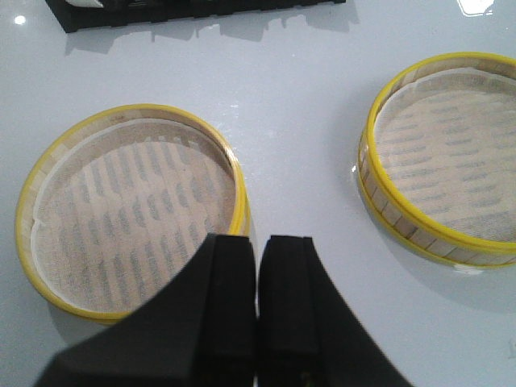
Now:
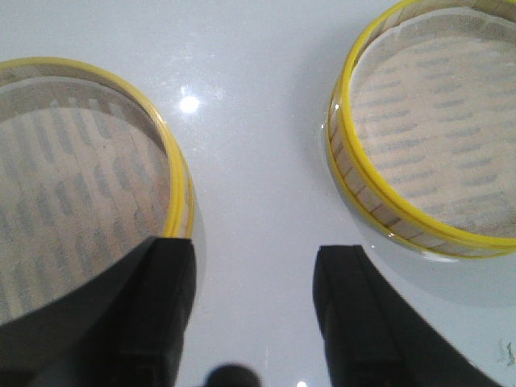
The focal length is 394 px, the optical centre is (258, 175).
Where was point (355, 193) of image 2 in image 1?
[381, 211]
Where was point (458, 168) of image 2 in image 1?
[467, 192]
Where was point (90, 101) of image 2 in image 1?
[175, 137]
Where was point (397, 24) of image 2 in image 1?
[414, 81]
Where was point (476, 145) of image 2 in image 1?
[482, 174]
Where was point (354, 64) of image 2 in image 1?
[378, 111]
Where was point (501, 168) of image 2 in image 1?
[504, 193]
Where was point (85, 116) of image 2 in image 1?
[171, 148]
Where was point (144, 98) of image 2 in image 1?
[218, 133]
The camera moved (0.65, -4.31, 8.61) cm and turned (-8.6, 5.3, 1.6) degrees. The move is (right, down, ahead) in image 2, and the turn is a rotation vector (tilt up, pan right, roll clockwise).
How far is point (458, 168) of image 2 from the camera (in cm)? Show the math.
Match in image 1: (467, 192)
Lens distortion: small
Corrected for the turn = (467, 192) rotated by (8.6, -5.3, -1.6) degrees = (423, 128)
Shift in y = 128 - 168 = -40 px
Pixels from centre = 128 - 175 = -47 px
Depth = (focal length · move down - pixels from centre · move ahead) / shift = (394 · (-4.31) - (-47) · 8.61) / (-40) = (-1698.14 - (-404.67)) / (-40) = -1293.47 / (-40) = 32.3 cm
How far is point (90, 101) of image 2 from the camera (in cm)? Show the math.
Match in image 1: (175, 137)
Lens distortion: small
Corrected for the turn = (175, 137) rotated by (8.6, -5.3, -1.6) degrees = (131, 77)
Shift in x = 131 - 90 = 41 px
Pixels from centre = 131 - 258 = -127 px
Depth = (focal length · move right - pixels from centre · move ahead) / shift = (394 · 0.65 - (-127) · 8.61) / 41 = (256.1 - (-1093.47)) / 41 = 1349.57 / 41 = 32.9 cm
